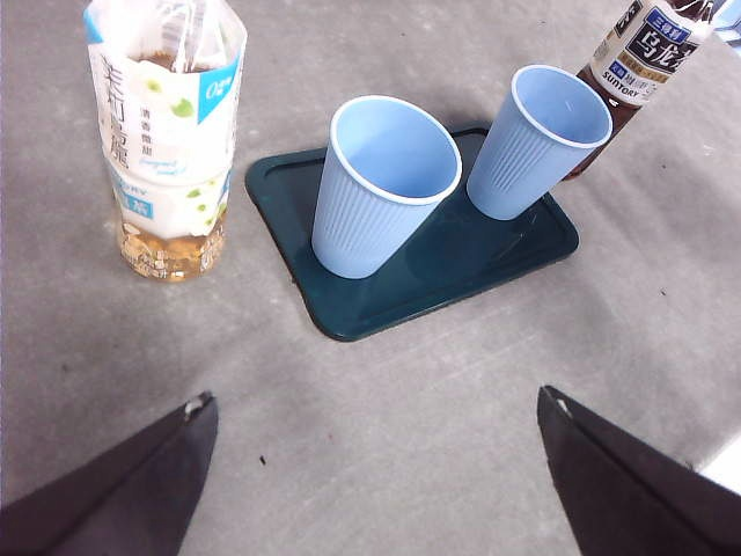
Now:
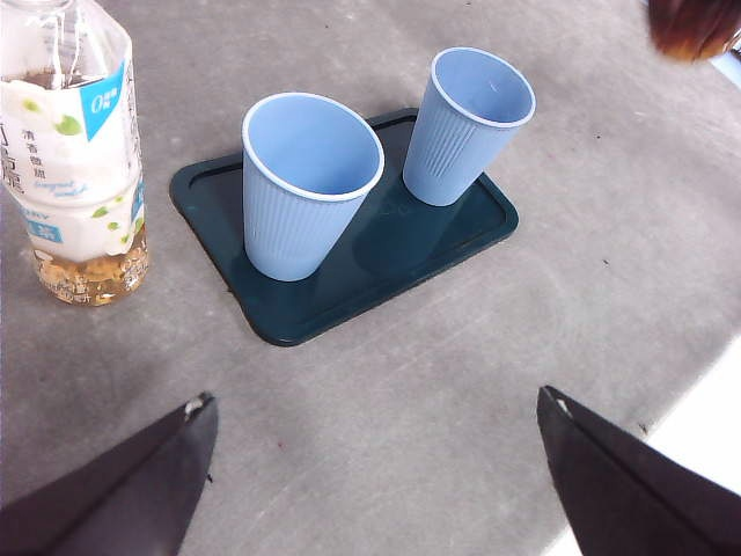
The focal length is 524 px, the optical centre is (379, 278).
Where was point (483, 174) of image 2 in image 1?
[547, 193]
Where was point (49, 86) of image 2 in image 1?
[173, 69]
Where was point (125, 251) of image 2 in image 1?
[207, 233]
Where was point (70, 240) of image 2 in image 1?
[160, 217]
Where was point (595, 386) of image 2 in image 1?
[644, 417]
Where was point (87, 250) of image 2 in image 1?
[174, 228]
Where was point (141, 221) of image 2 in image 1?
[224, 206]
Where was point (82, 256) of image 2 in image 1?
[168, 234]
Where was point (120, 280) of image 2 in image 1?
[198, 261]
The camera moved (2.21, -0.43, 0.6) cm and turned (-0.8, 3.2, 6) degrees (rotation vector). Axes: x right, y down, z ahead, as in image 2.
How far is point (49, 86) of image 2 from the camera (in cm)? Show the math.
Match in image 1: (173, 69)
Lens distortion: small
Without the rotation = (173, 69) rotated by (0.8, -3.2, -6) degrees = (115, 80)
Shift in x = 115 - 49 = 66 px
Pixels from centre = 115 - 379 = -264 px
Depth = (focal length * move right - pixels from centre * move ahead) / shift = (524 * 2.21 - (-264) * 0.6) / 66 = (1158.04 - (-158.4)) / 66 = 1316.44 / 66 = 19.9 cm
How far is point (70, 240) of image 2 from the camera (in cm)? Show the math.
Match in image 1: (160, 217)
Lens distortion: small
Without the rotation = (160, 217) rotated by (0.8, -3.2, -6) degrees = (119, 233)
Shift in x = 119 - 70 = 49 px
Pixels from centre = 119 - 379 = -260 px
Depth = (focal length * move right - pixels from centre * move ahead) / shift = (524 * 2.21 - (-260) * 0.6) / 49 = (1158.04 - (-156)) / 49 = 1314.04 / 49 = 26.8 cm
